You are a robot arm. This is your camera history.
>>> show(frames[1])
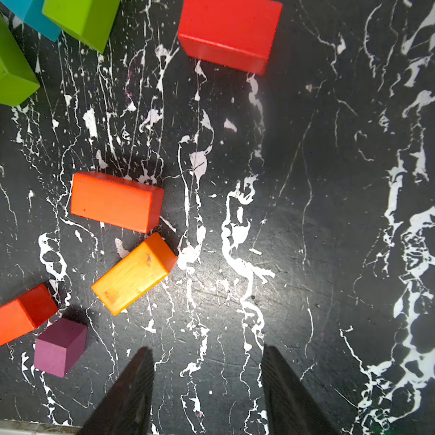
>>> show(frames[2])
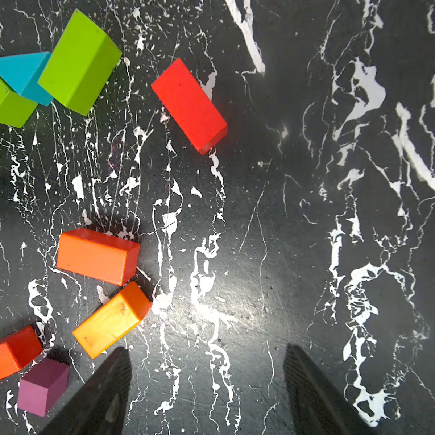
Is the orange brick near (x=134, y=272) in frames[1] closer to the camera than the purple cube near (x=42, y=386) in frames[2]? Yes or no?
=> Yes
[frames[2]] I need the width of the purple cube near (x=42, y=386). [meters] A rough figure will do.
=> 0.04
